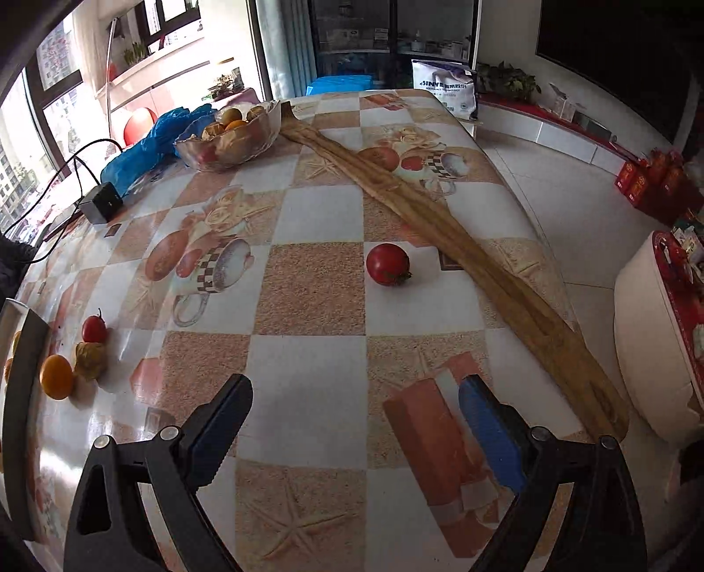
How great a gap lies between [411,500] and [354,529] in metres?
0.03

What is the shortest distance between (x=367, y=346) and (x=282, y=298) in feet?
0.18

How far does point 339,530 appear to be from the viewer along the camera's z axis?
0.280ft

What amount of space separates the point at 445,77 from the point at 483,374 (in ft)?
4.87

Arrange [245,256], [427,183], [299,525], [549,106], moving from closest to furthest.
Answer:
[299,525] → [245,256] → [427,183] → [549,106]

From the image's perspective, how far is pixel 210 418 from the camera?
7.7 cm

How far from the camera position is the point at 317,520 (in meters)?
0.09

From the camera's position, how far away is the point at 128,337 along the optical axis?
13.8 cm

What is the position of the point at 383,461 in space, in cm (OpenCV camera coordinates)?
(1.2, 6.9, 10.3)

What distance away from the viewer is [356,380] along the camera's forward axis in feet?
0.41

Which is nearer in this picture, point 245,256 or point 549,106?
point 245,256

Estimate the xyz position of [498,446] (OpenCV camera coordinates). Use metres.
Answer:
(0.047, 0.048, 0.071)

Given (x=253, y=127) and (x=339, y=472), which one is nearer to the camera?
(x=339, y=472)

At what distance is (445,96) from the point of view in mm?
1034

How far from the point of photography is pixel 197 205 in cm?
20.7

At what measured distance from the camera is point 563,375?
10.2 centimetres

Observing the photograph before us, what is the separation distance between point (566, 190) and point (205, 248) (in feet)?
5.59

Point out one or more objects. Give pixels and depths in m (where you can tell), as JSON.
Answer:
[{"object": "orange", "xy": [56, 376]}, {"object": "red tomato", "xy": [388, 264], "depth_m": 0.137}, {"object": "long wooden strip", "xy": [423, 216], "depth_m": 0.165}]
